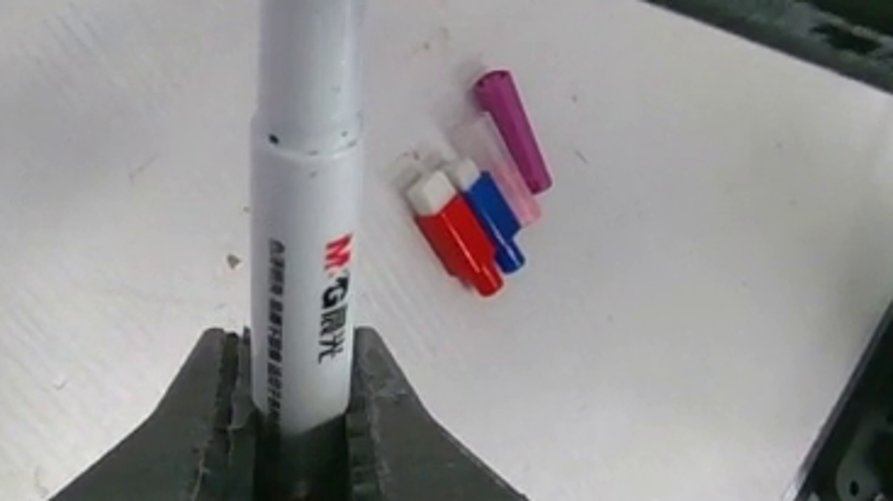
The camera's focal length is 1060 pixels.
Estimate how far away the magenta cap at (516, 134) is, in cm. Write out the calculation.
Physical size ~ 4.1 cm
Edge pixels: (486, 73), (544, 188)
Apparent size = sqrt((544 - 486)**2 + (188 - 73)**2) = 129 px
Distance = focal length * physical size / apparent size = 1060 * 4.1 / 129 = 33.7 cm
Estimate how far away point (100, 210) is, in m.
0.268
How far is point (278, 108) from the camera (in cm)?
8.6
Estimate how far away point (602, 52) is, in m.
0.369
